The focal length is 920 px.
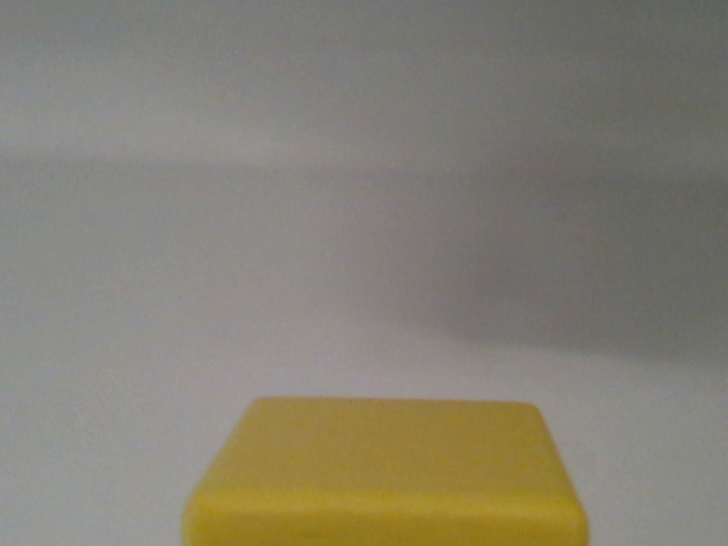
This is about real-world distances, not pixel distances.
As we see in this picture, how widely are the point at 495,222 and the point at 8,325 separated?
0.374 feet

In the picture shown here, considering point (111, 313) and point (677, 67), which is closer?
point (677, 67)

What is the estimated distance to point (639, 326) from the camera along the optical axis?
20.0cm

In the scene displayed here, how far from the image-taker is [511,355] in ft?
0.67

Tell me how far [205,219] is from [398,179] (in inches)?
1.73

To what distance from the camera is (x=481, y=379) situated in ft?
0.68

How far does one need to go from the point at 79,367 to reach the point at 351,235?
0.07 m

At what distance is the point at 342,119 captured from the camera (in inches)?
7.91

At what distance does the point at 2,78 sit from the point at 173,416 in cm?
8.4

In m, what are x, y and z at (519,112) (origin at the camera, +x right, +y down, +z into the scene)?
(0.033, -0.034, 0.196)

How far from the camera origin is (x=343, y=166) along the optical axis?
20.2cm

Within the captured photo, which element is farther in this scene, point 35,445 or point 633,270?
point 35,445

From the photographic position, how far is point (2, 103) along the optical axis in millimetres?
209

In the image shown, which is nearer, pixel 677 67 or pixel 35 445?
pixel 677 67

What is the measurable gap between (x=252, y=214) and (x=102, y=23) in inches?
2.04

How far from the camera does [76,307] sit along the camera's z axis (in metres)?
0.21

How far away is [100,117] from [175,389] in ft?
0.21

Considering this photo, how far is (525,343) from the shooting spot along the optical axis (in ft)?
0.67

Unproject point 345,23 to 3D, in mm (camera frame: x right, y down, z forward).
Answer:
(-4, -53, 198)

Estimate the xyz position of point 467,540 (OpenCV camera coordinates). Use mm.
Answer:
(11, 27, 94)

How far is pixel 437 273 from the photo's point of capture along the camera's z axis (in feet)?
0.67
